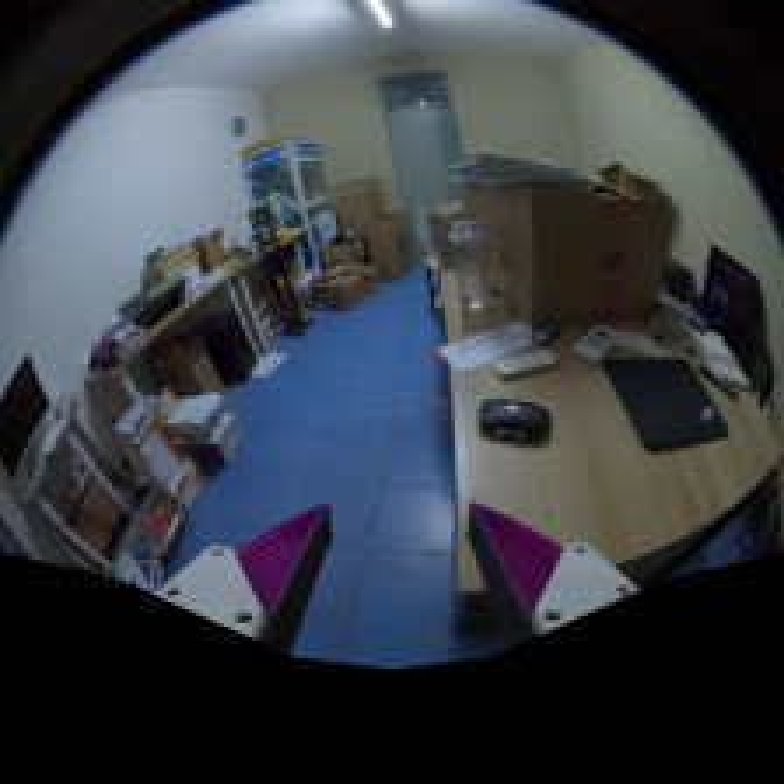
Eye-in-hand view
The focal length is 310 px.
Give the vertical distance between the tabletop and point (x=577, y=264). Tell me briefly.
Measured up from the tabletop, point (x=577, y=264) is at 0.144m.
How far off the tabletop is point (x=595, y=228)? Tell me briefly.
Measured up from the tabletop, point (x=595, y=228) is at 0.227m.
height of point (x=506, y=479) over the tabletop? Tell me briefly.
Relative to the tabletop, the height of point (x=506, y=479) is 0.000m.
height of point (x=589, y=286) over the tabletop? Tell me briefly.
Point (x=589, y=286) is 0.096m above the tabletop.
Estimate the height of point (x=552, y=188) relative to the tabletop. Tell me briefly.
Measured up from the tabletop, point (x=552, y=188) is at 0.300m.
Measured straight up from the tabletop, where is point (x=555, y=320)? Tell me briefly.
Point (x=555, y=320) is 0.017m above the tabletop.
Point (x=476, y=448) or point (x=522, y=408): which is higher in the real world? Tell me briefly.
The one that's higher is point (x=522, y=408).
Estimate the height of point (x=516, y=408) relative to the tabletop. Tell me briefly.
Relative to the tabletop, the height of point (x=516, y=408) is 0.032m.
